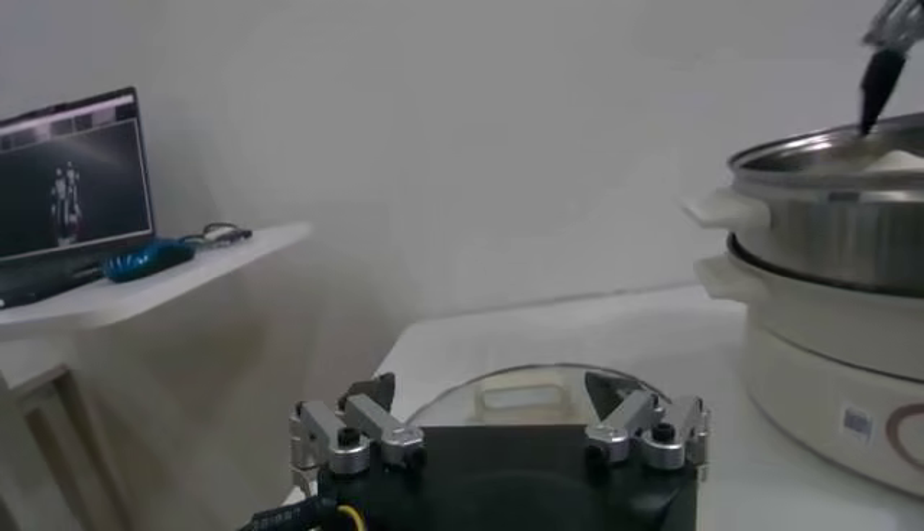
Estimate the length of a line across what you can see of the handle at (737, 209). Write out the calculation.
Real size ~ 6.0 cm
Edge pixels: (685, 209), (768, 209)
Size in pixels = 768 - 685 = 83 px
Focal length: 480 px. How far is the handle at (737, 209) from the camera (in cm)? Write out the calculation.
Distance = focal length * real size / size in pixels = 480 * 6.0 / 83 = 34.7 cm
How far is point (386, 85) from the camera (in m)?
0.72
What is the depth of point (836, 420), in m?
0.33
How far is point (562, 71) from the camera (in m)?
0.67
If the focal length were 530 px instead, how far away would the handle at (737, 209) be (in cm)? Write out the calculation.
Distance = focal length * real size / size in pixels = 530 * 6.0 / 83 = 38.3 cm
